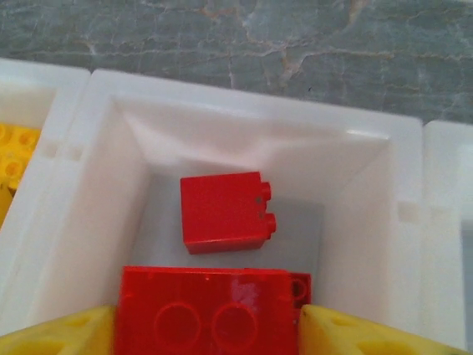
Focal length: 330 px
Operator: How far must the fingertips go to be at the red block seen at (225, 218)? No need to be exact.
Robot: The fingertips are 0.06 metres from the red block seen at (225, 218).
